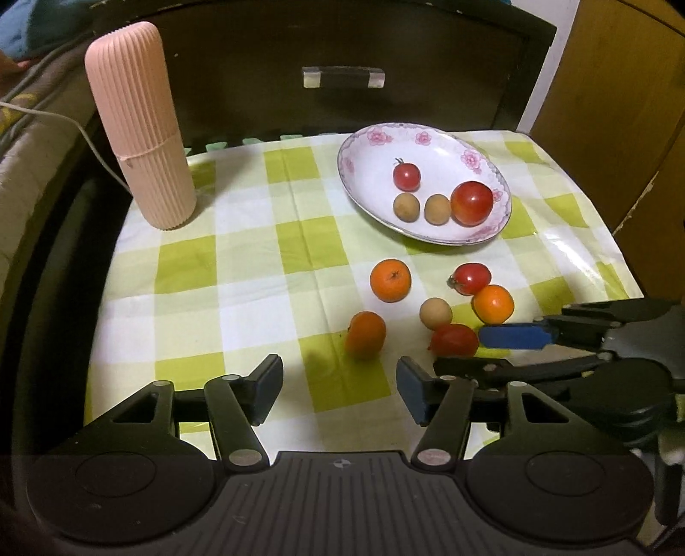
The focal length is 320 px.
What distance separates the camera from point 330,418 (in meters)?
0.21

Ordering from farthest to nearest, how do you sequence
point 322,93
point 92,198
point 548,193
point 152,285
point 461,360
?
point 548,193 > point 322,93 > point 92,198 > point 152,285 > point 461,360

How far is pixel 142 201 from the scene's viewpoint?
234 mm

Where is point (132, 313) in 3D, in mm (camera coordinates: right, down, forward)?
(-171, 19, 223)

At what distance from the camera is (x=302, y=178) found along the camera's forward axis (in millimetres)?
324

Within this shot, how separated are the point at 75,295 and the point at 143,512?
0.890 feet

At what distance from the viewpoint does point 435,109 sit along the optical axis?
1.181 feet

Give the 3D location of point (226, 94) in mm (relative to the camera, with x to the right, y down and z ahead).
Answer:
(-130, -221, 297)

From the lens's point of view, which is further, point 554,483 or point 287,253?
point 287,253

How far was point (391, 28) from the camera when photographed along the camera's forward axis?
259 millimetres

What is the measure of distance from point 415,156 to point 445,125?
0.10 metres

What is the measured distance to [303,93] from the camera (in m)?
0.32

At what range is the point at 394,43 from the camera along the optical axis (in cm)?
27.7

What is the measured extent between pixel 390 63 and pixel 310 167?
0.522 ft

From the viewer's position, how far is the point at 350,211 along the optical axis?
30.6 cm

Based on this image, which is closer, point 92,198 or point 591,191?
point 92,198

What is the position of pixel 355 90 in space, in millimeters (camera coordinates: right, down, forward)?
(17, -235, 325)

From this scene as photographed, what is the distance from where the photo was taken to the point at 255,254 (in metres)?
0.27

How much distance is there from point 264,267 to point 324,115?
0.21 metres

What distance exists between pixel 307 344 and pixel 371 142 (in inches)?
9.31

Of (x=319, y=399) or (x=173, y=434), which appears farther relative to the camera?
(x=319, y=399)

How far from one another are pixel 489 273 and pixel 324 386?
169mm

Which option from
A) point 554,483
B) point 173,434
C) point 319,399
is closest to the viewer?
point 554,483
